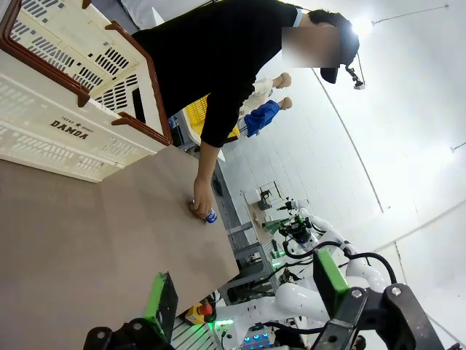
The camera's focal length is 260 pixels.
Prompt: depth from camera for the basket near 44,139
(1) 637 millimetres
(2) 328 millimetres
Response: 2

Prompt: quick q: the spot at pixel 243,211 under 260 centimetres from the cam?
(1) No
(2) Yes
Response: 1

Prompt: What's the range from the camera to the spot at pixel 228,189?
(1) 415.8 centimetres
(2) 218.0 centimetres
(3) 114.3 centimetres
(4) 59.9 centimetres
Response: 1

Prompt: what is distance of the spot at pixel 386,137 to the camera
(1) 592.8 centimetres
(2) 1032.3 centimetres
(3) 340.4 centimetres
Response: 3

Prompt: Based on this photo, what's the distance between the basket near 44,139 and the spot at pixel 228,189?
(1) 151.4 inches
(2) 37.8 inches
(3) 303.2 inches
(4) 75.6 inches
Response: 1

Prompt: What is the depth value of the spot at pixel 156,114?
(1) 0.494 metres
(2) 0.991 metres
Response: 1

